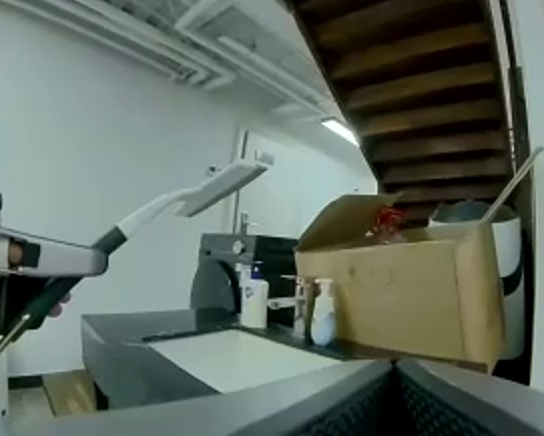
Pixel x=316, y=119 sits 3.36 meters from the camera.
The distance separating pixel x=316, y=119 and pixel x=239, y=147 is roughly 0.90 meters.
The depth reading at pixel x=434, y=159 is 2.22 meters.
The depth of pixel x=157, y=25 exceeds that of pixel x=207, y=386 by 1.98 meters.
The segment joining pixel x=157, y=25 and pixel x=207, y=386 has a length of 2.89 meters.
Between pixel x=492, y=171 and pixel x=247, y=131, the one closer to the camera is pixel x=492, y=171.
